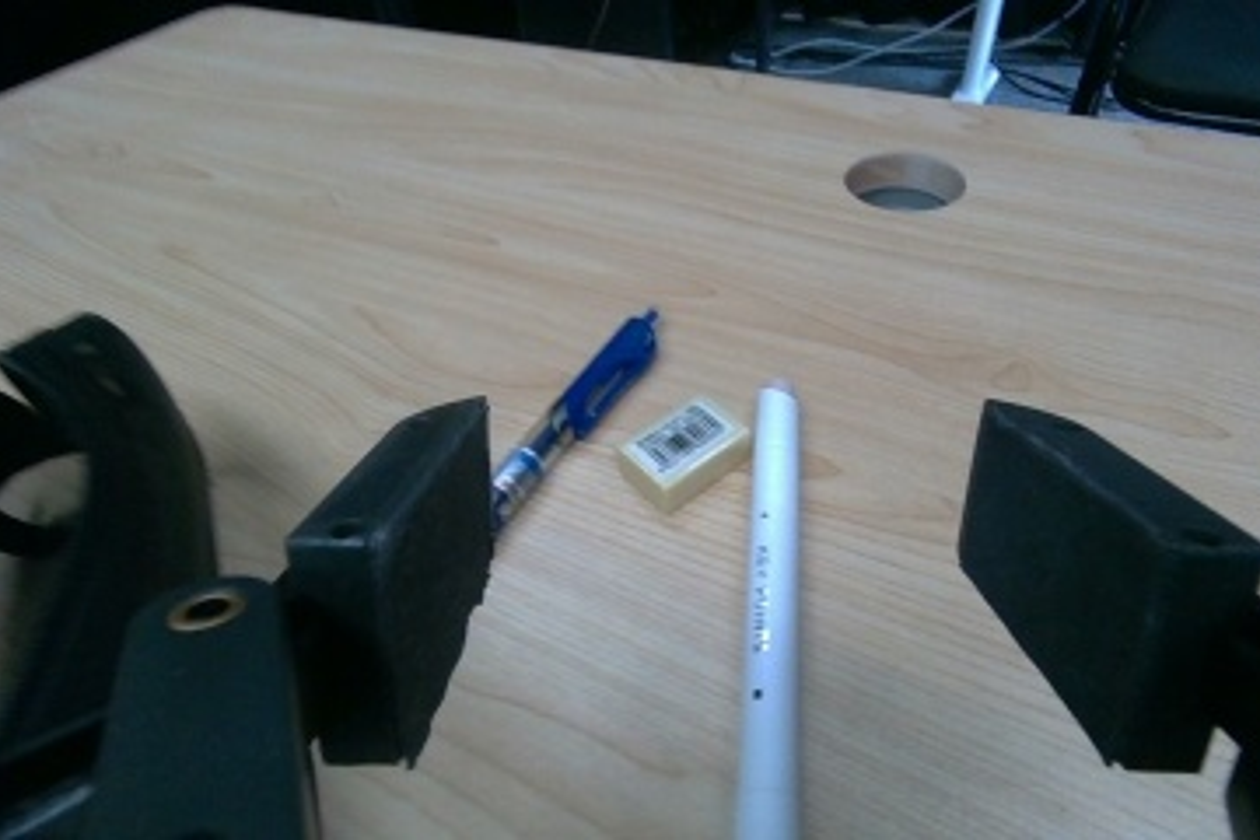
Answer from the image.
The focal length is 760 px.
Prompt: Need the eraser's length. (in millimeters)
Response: Approximately 34 millimetres.

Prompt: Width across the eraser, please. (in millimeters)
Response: The eraser: about 23 millimetres.

